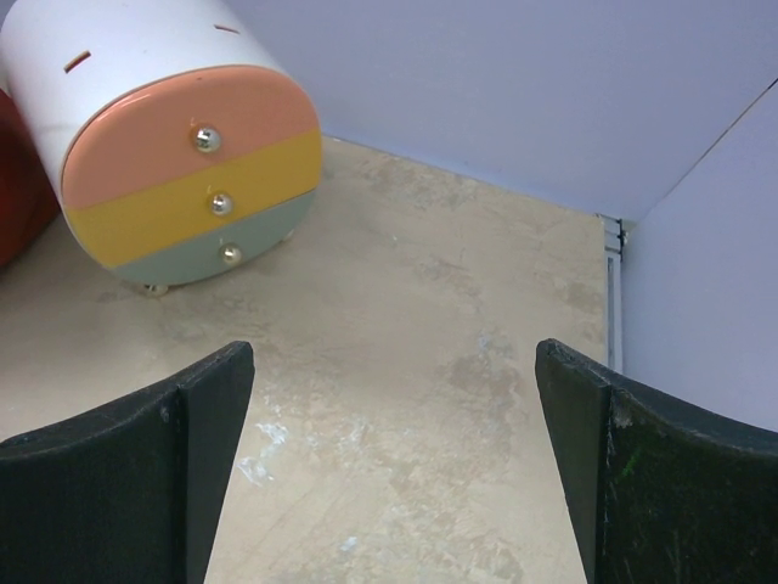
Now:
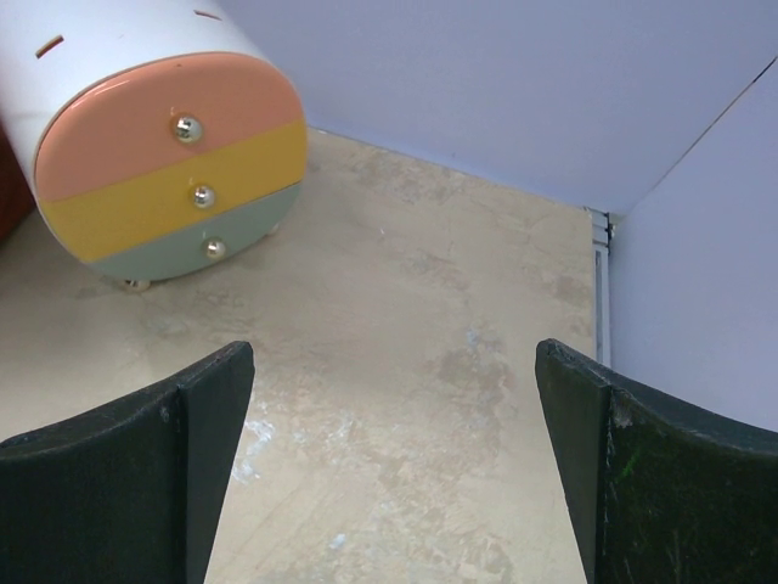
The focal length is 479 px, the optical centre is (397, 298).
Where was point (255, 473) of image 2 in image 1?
[269, 475]
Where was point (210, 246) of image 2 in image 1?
[227, 252]
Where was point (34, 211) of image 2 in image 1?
[59, 218]
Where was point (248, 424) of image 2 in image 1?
[262, 426]
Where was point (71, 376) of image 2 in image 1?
[91, 378]
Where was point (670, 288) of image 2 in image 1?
[683, 296]
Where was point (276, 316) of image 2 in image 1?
[290, 321]
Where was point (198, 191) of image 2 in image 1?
[216, 199]
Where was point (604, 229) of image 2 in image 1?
[617, 236]
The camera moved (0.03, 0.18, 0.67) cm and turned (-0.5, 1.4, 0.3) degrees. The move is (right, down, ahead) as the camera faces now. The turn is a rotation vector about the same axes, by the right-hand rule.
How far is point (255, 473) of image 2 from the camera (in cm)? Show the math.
Same point in image 1: (269, 475)
Lens distortion: small
Without the rotation = (269, 475) rotated by (0.5, -1.4, -0.3) degrees = (258, 472)
Disparity in x = 258 - 255 = 3 px, too small to triangulate
Depth by eye ≈ 44.2 cm
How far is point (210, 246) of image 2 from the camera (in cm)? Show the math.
Same point in image 1: (227, 252)
Lens distortion: small
Without the rotation = (227, 252) rotated by (0.5, -1.4, -0.3) degrees = (213, 248)
Disparity in x = 213 - 210 = 3 px, too small to triangulate
Depth by eye ≈ 47.8 cm
